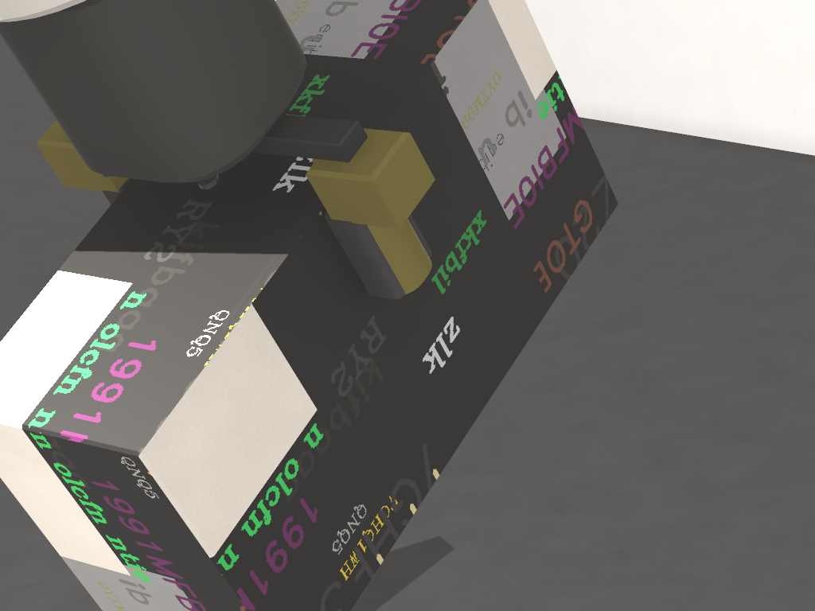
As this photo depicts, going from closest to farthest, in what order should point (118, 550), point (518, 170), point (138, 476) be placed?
point (138, 476)
point (118, 550)
point (518, 170)

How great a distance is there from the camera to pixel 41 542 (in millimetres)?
2689

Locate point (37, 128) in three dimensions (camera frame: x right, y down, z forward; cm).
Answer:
(-70.9, -34.0, 451.7)

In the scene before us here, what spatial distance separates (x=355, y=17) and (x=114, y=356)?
0.122 meters

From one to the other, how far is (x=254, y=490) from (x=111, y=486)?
0.034m

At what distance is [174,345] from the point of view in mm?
553

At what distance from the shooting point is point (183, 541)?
55.5cm

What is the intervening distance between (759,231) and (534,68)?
9.256ft

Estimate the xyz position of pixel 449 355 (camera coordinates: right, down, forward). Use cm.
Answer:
(1.1, 1.3, 61.5)

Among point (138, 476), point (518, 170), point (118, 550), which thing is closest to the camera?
point (138, 476)

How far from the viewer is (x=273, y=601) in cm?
57.2

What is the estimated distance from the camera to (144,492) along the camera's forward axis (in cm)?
54.4

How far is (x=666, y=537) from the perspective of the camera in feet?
8.202

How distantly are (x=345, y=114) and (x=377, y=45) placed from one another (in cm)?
2.6

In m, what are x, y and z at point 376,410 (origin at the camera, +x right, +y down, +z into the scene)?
(-0.008, 0.026, 0.594)

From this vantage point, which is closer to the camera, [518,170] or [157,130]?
[157,130]

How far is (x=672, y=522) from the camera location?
2.533 metres

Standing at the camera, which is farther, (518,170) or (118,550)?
(518,170)

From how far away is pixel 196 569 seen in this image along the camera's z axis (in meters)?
0.563

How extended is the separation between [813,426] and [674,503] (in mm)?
246

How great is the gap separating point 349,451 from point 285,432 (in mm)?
26

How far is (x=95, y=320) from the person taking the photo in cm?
57.2

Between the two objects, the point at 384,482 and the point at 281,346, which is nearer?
the point at 281,346
